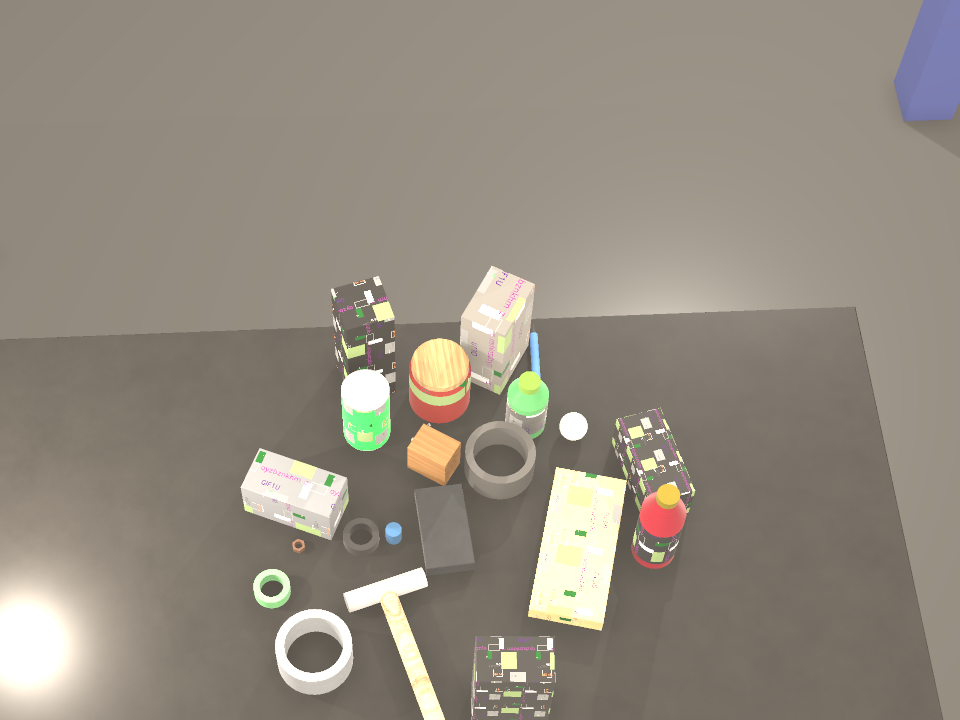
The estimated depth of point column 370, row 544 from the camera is 2.33 m.
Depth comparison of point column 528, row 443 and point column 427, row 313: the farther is point column 427, row 313.
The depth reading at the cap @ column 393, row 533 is 2.33 m.
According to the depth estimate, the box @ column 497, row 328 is 2.34 m from the camera.
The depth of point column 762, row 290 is 3.70 m.
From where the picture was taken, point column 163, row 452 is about 2.41 m away.
